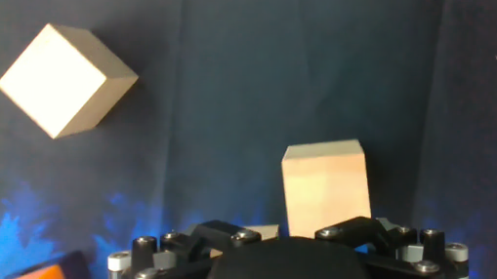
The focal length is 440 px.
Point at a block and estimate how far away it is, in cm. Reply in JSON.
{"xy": [68, 79], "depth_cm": 33.0}
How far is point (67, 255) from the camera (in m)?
0.40
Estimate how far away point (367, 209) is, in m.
0.32
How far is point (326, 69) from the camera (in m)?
0.38
